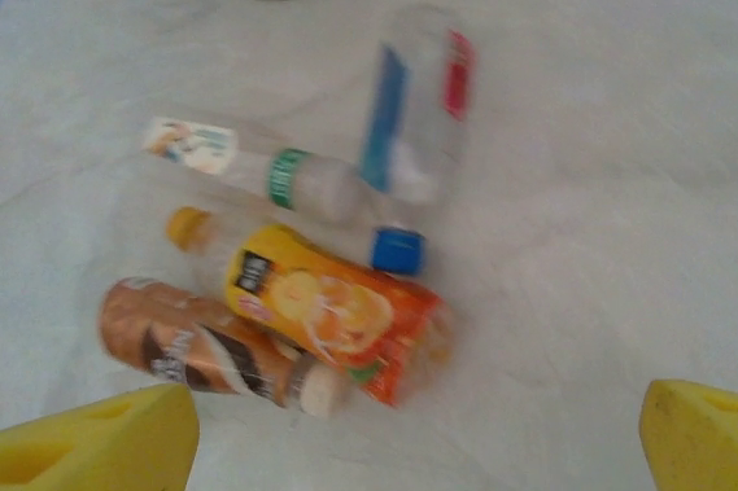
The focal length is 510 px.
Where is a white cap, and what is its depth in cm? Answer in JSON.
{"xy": [324, 389], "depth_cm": 29.5}
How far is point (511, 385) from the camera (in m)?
0.289
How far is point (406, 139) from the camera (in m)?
0.297
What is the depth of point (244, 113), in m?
0.406
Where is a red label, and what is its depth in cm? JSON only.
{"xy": [457, 92], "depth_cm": 30.0}
